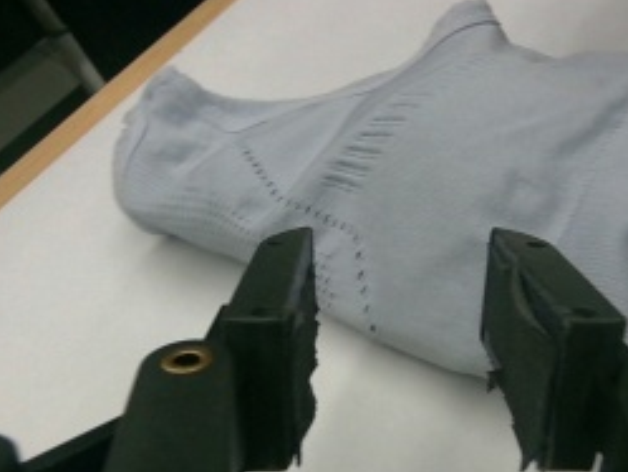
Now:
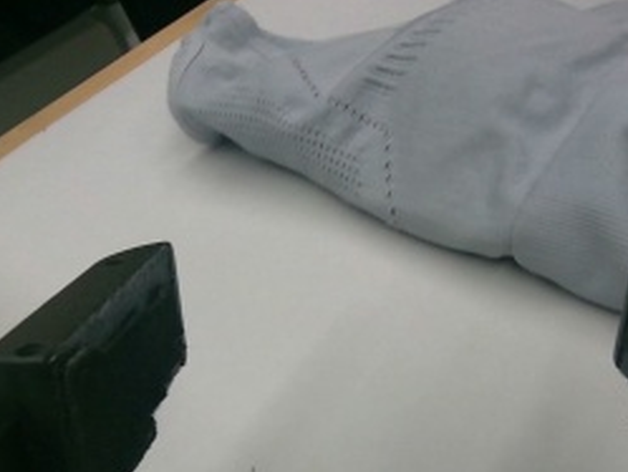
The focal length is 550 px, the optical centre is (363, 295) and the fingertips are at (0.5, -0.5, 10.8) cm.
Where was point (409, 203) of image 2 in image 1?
[390, 320]
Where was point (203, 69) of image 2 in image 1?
[149, 155]
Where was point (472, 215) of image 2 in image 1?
[463, 338]
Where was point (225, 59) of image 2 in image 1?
[173, 138]
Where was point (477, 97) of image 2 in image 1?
[454, 200]
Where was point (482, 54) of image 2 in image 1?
[454, 146]
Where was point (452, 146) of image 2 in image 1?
[431, 257]
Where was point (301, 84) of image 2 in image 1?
[255, 181]
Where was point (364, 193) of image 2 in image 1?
[338, 305]
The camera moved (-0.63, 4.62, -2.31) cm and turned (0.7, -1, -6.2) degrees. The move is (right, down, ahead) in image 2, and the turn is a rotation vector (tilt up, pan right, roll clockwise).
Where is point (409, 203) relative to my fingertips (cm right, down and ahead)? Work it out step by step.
Same point in image 1: (390, 320)
Lens distortion: small
Corrected for the turn = (390, 320) rotated by (-0.7, 1, 6.2) degrees = (396, 330)
Disparity in y = 330 - 203 = 127 px
Pixels from centre = 330 - 295 = 35 px
Depth = (focal length * move down - pixels from centre * move ahead) / disparity = (550 * 4.62 - 35 * (-2.31)) / 127 = (2541 - (-80.85)) / 127 = 2621.85 / 127 = 20.6 cm
Right of the camera = (x - centre x) * depth / focal length = (409 - 363) * 20.6 / 550 = 1.7 cm
Down from the camera = (y - centre y) * depth / focal length = (203 - 295) * 20.6 / 550 = -3.4 cm
Offset = (right, down, depth) - fingertips = (1.7, -3.4, 20.6) - (0.5, -0.5, 10.8) = (1.2, -2.9, 9.8) cm
Between the fingers? no
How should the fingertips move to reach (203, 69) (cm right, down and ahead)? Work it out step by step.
Same point in image 1: (149, 155)
Lens distortion: small
Corrected for the turn = (149, 155) rotated by (-0.7, 1, 6.2) degrees = (176, 141)
Disparity in y = 141 - 69 = 72 px
Pixels from centre = 141 - 295 = -154 px
Depth = (focal length * move down - pixels from centre * move ahead) / disparity = (550 * 4.62 - (-154) * (-2.31)) / 72 = (2541 - 355.74) / 72 = 2185.26 / 72 = 30.4 cm
Right of the camera: about -8.9 cm
Down from the camera: about -12.6 cm
Offset = (right, down, depth) - fingertips = (-8.9, -12.6, 30.4) - (0.5, -0.5, 10.8) = (-9.4, -12.1, 19.6) cm
Between the fingers? no
